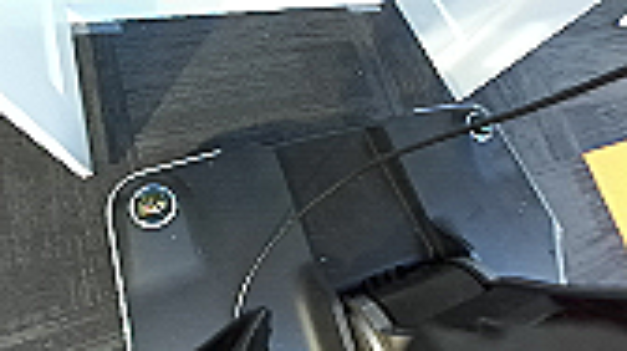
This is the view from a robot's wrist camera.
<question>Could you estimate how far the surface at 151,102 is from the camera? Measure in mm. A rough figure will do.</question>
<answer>Approximately 705 millimeters.</answer>
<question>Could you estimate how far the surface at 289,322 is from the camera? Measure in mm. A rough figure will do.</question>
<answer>Approximately 396 millimeters.</answer>
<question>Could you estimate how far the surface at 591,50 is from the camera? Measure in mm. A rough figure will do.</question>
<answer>Approximately 1202 millimeters.</answer>
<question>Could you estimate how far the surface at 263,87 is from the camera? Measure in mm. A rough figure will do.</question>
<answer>Approximately 794 millimeters.</answer>
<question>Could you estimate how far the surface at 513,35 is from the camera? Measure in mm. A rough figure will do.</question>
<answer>Approximately 662 millimeters.</answer>
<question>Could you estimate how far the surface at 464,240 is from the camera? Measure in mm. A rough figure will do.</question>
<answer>Approximately 464 millimeters.</answer>
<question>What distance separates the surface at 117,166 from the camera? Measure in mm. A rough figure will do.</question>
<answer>Approximately 651 millimeters.</answer>
